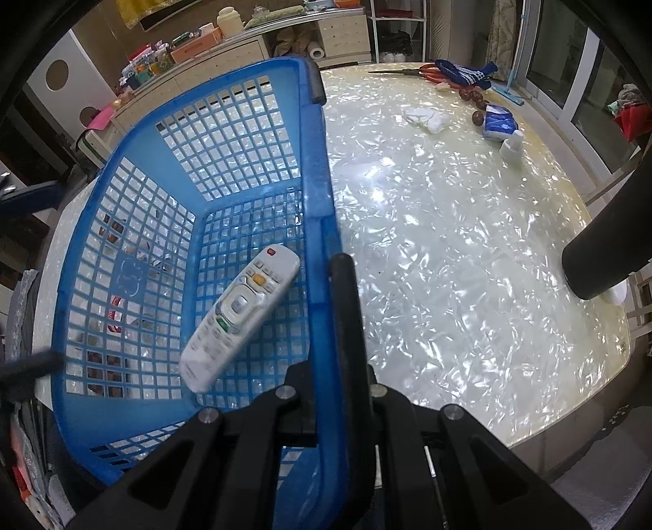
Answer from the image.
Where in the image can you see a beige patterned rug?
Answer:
I don't see the beige patterned rug anywhere in the frame.
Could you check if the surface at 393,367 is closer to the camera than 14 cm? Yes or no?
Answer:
no
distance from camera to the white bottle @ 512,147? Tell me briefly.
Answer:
Around 21.0 cm.
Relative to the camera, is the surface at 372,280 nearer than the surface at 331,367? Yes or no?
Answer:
no
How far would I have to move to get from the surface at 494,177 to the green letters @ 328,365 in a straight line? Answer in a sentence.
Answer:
I don't see any green letters in this image.
